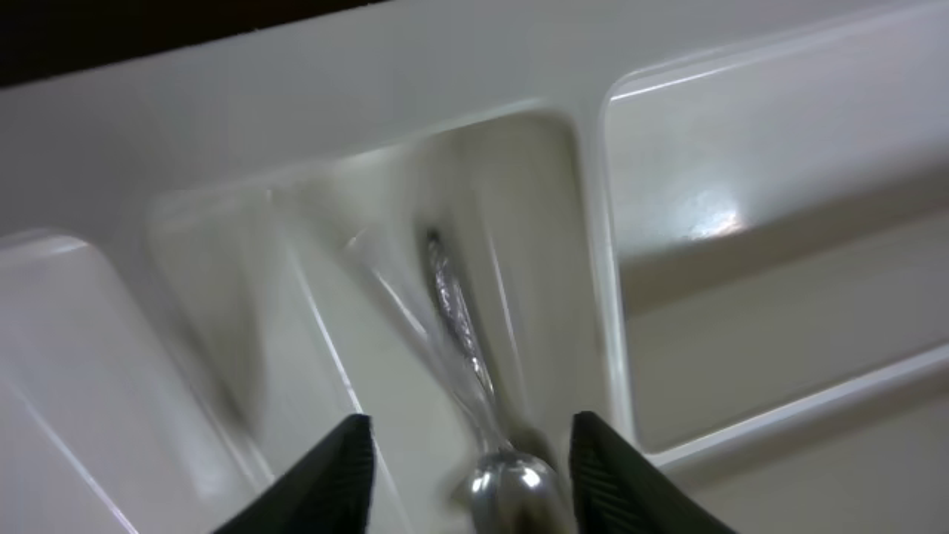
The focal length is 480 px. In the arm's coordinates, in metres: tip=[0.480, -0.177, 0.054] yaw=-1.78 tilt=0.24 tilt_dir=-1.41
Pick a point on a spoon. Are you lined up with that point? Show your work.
Spoon: pixel (451, 321)
Spot straight below the gripper: (431, 307)
Offset right in the image ≈ 0.007 m
Offset up in the image ≈ -0.005 m
Image right, in the arm's axes = (cos(yaw), sin(yaw)) = (cos(-1.78), sin(-1.78)) = (-0.208, -0.978)
Image up, in the arm's axes = (-sin(yaw), cos(yaw)) = (0.978, -0.208)
Move = offset right · image right + offset up · image up = 0.007 · (-0.208, -0.978) + (-0.005) · (0.978, -0.208) = (-0.006, -0.006) m
Target = tip + move = (0.480, -0.177) + (-0.006, -0.006) = (0.474, -0.183) m
Distance to move = √((-0.006)² + (-0.006)²) = 0.008 m
Lined up (within 0.02 m)? 0.008 < 0.02, so yes
